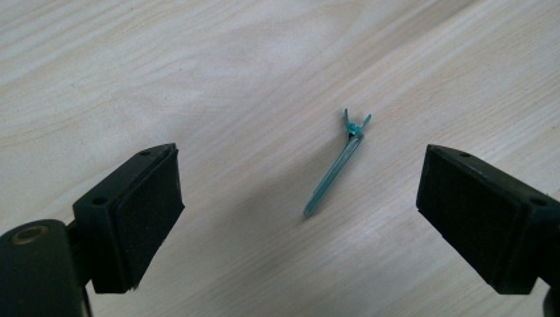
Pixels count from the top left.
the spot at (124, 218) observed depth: 6.4 centimetres
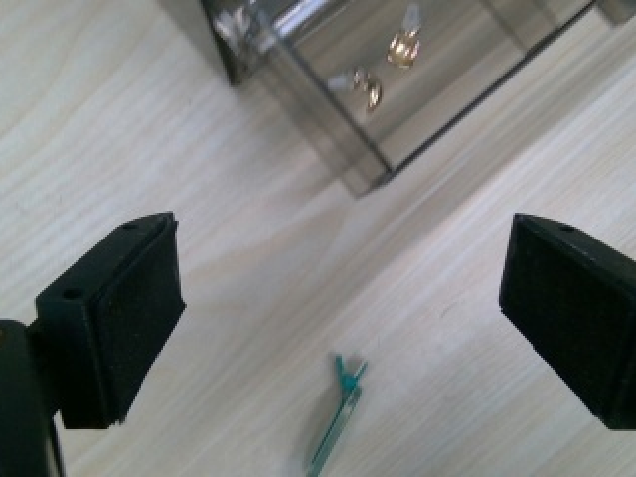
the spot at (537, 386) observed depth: 17.9 centimetres
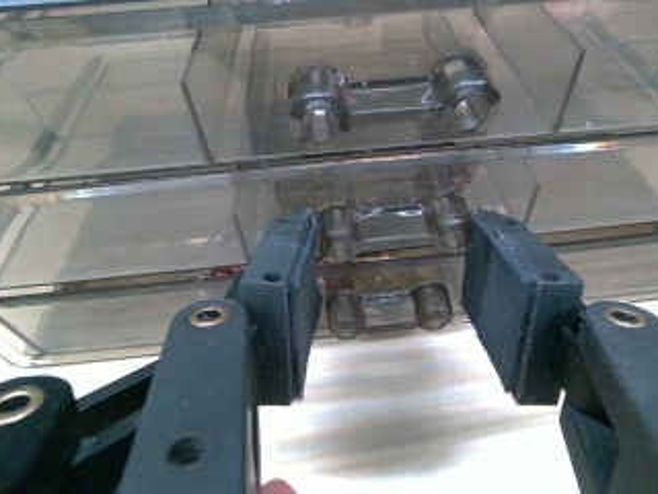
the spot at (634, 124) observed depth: 8.8 centimetres
